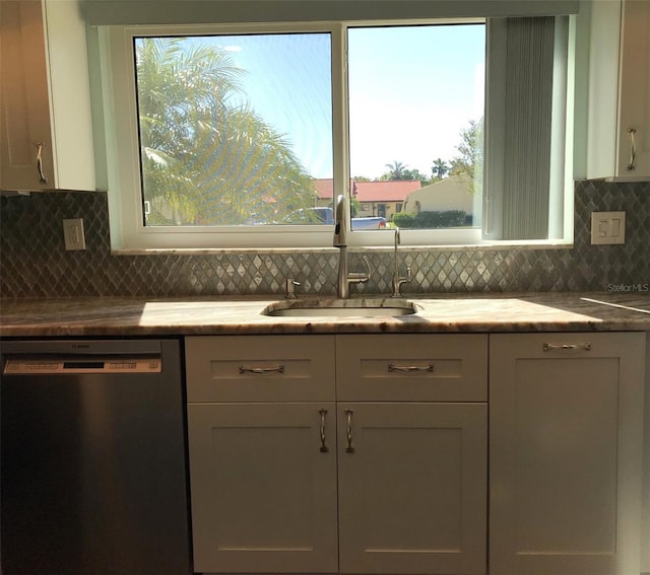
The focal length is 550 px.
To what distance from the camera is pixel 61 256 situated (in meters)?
2.25

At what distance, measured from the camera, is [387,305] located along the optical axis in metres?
2.08

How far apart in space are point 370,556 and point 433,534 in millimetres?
203

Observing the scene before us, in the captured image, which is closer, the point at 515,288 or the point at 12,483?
the point at 12,483

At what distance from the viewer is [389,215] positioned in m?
2.27

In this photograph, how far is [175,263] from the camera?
7.29ft

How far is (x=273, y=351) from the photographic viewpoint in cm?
163

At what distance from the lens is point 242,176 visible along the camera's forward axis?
7.41ft

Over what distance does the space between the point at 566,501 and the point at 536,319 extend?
1.83ft

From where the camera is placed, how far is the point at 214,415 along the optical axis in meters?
1.66

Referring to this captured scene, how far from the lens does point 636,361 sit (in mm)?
1587

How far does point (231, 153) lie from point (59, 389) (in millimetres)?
1126

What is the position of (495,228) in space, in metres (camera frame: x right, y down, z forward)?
(0.67, -0.23, 2.17)

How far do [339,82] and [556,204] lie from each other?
100 centimetres

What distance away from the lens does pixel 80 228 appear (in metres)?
2.22

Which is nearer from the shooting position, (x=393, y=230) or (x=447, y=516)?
(x=447, y=516)

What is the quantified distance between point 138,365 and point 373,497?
2.66 feet

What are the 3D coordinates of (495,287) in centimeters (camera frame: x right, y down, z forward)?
(67, 0, 216)

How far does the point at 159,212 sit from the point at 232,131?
18.0 inches

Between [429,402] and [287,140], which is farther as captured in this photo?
[287,140]

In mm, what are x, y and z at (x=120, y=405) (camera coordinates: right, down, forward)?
(-615, 354, 1647)
